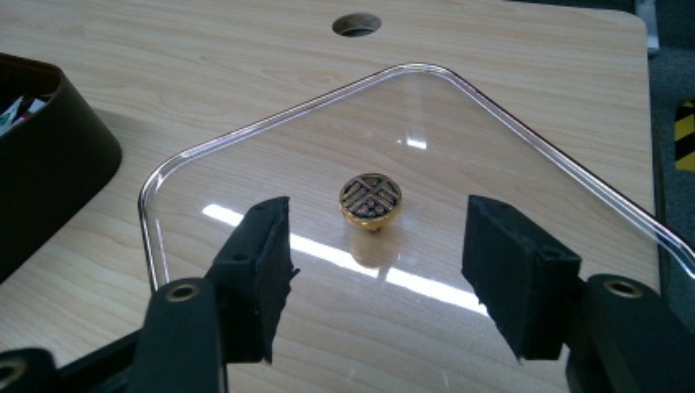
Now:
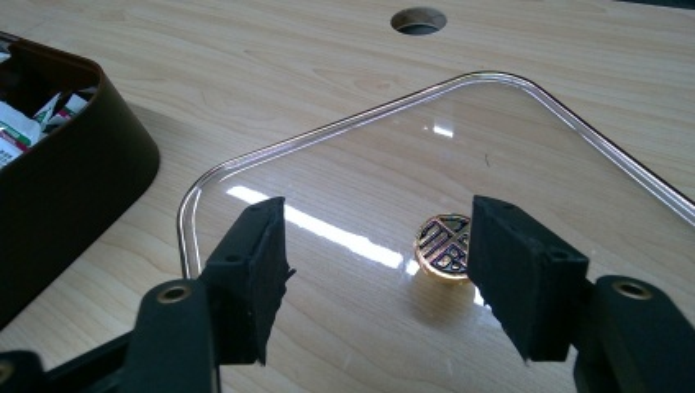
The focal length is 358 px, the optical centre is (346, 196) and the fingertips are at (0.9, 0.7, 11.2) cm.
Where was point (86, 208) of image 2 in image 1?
[51, 196]
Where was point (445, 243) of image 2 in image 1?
[364, 196]
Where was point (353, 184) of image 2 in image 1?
[295, 162]
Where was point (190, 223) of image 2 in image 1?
[151, 205]
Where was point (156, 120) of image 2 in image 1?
[117, 121]
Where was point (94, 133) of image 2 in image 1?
[54, 130]
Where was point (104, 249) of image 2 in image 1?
[70, 233]
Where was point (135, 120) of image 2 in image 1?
[95, 118]
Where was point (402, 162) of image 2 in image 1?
[338, 142]
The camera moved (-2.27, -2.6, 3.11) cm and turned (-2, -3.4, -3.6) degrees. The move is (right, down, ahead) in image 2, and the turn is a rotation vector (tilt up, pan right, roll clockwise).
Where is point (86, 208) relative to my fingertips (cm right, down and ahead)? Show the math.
In image 1: (51, 196)
Lens distortion: small
Without the rotation = (51, 196) rotated by (2, 3.4, 3.6) degrees = (86, 167)
Shift in y = 167 - 208 = -41 px
Pixels from centre = 167 - 196 = -29 px
Depth = (focal length × move down - pixels from centre × move ahead) / shift = (358 × (-2.6) - (-29) × 3.11) / (-41) = (-930.8 - (-90.19)) / (-41) = -840.61 / (-41) = 20.5 cm
Right of the camera ≈ -15.1 cm
Down from the camera ≈ 0.7 cm
From the fingertips = (right, down, depth) - fingertips = (-15.1, 0.7, 20.5) - (0.9, 0.7, 11.2) = (-16.0, 0.0, 9.3) cm
Is that point where the fingertips would close? no
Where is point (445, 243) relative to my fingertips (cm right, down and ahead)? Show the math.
In image 1: (364, 196)
Lens distortion: small
Without the rotation = (364, 196) rotated by (2, 3.4, 3.6) degrees = (386, 185)
Shift in x = 386 - 445 = -59 px
Pixels from centre = 386 - 346 = 40 px
Depth = (focal length × move right - pixels from centre × move ahead) / shift = (358 × (-2.27) - 40 × 3.11) / (-59) = (-812.66 - 124.4) / (-59) = -937.06 / (-59) = 15.9 cm
Right of the camera = (x - centre x) × depth / focal length = (445 - 346) × 15.9 / 358 = 4.4 cm
Down from the camera = (y - centre y) × depth / focal length = (243 - 196) × 15.9 / 358 = 2.1 cm
From the fingertips = (right, down, depth) - fingertips = (4.4, 2.1, 15.9) - (0.9, 0.7, 11.2) = (3.5, 1.4, 4.7) cm
Is that point where the fingertips would close? no
